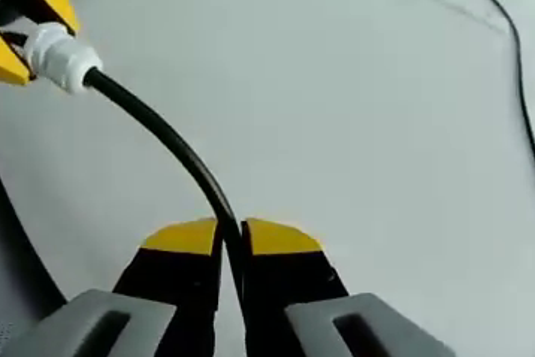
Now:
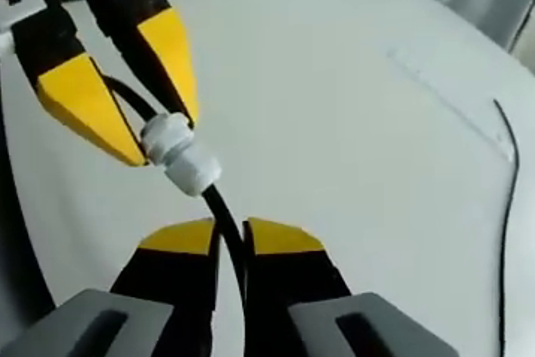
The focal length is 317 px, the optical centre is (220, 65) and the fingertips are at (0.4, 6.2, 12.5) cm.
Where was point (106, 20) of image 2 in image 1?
out of view
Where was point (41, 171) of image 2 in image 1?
[26, 172]
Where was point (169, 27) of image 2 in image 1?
out of view
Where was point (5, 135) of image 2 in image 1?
out of view
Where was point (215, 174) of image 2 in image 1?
[93, 61]
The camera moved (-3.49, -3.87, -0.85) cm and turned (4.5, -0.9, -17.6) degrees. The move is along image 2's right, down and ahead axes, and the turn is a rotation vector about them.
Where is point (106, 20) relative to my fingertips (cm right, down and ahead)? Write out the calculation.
Same point in image 1: out of view, so can't triangulate
Depth by eye ≈ 13.2 cm
Right of the camera ≈ -5.0 cm
Down from the camera ≈ -2.0 cm
From the fingertips = (right, down, depth) − fingertips = (-5.0, -2.0, 13.2) − (0.4, 6.2, 12.5) = (-5.4, -8.2, 0.7) cm
If I closed now, would that point be between the fingertips? no
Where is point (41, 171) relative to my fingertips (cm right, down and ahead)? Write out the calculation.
Same point in image 1: (26, 172)
Lens distortion: too large to triangulate
Depth by eye ≈ 24.1 cm
Right of the camera ≈ -16.2 cm
Down from the camera ≈ 9.5 cm
From the fingertips = (right, down, depth) − fingertips = (-16.2, 9.5, 24.1) − (0.4, 6.2, 12.5) = (-16.6, 3.3, 11.6) cm
If I closed now, would that point be between the fingertips? no
